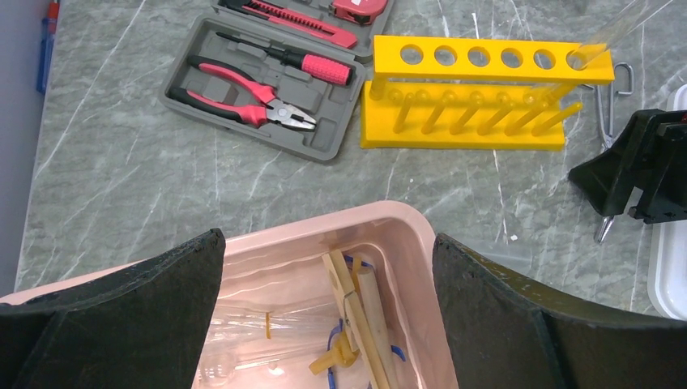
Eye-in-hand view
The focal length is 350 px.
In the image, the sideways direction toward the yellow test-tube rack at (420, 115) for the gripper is right.
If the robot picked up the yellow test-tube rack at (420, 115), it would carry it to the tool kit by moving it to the left in the frame.
